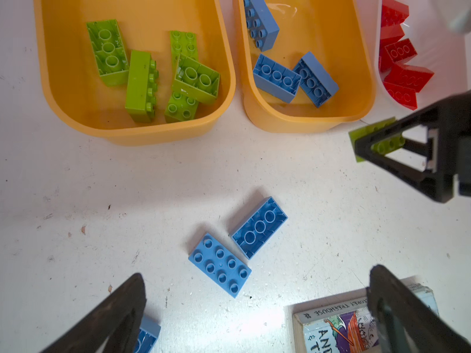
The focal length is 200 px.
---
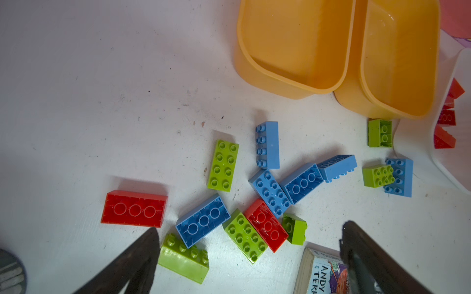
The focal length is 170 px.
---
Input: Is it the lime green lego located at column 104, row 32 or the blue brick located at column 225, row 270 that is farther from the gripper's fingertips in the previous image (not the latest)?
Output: The lime green lego
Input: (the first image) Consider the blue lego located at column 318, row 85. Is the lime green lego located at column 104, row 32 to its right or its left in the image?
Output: Left
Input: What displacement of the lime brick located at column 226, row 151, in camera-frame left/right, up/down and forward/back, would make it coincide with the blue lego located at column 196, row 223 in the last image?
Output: Left by 3.8 cm; down by 8.9 cm; back by 1.1 cm
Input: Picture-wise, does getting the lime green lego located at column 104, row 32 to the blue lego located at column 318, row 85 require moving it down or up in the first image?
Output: Down
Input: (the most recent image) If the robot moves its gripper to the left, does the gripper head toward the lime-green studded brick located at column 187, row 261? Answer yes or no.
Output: Yes
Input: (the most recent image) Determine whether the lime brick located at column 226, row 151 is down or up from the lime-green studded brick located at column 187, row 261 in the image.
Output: Up
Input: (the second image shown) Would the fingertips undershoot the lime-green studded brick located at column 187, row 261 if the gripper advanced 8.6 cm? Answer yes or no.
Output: No
